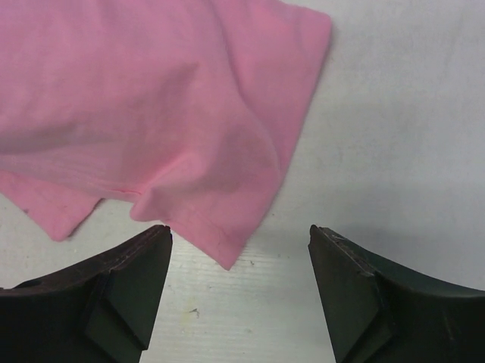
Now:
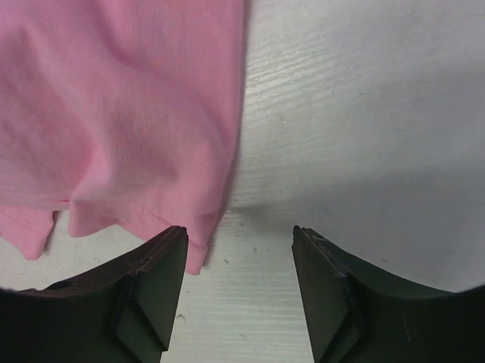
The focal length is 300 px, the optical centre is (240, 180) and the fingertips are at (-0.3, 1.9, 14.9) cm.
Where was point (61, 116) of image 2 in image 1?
[179, 122]
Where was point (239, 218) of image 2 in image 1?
[272, 230]
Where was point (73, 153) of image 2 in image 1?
[166, 152]
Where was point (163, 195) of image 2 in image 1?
[218, 201]
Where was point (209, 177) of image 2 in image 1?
[263, 192]
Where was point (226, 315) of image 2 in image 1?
[239, 312]
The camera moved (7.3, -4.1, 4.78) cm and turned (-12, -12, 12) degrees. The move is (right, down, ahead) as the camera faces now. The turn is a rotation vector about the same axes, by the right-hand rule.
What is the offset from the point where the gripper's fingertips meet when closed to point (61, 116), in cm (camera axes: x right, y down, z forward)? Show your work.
Same point in image 1: (179, 122)
Lens distortion: small
Corrected for the turn = (179, 122) rotated by (12, 12, -12) degrees = (223, 64)
Shift in x = 223 - 61 = 162 px
Pixels from centre = 223 - 240 = -17 px
Depth = (focal length × move right - pixels from centre × move ahead) / shift = (300 × 7.3 - (-17) × 4.78) / 162 = (2190 - (-81.26)) / 162 = 2271.26 / 162 = 14.0 cm
Right of the camera ≈ -8.5 cm
Down from the camera ≈ -3.1 cm
Offset = (right, down, depth) - fingertips = (-8.5, -3.1, 14.0) - (-0.3, 1.9, 14.9) = (-8.2, -5.0, -0.9) cm
Would closing now pinch that exact spot? no
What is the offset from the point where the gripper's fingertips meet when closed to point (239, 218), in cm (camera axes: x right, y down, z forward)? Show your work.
Same point in image 1: (272, 230)
Lens distortion: small
Corrected for the turn = (272, 230) rotated by (12, 12, -12) degrees = (341, 153)
Shift in x = 341 - 239 = 102 px
Pixels from centre = 341 - 240 = 101 px
Depth = (focal length × move right - pixels from centre × move ahead) / shift = (300 × 7.3 - 101 × 4.78) / 102 = (2190 - 482.78) / 102 = 1707.22 / 102 = 16.7 cm
Right of the camera = (x - centre x) × depth / focal length = (239 - 240) × 16.7 / 300 = -0.1 cm
Down from the camera = (y - centre y) × depth / focal length = (218 - 180) × 16.7 / 300 = 2.1 cm
Offset = (right, down, depth) - fingertips = (-0.1, 2.1, 16.7) - (-0.3, 1.9, 14.9) = (0.2, 0.2, 1.8) cm
Would closing now pinch that exact spot? maybe
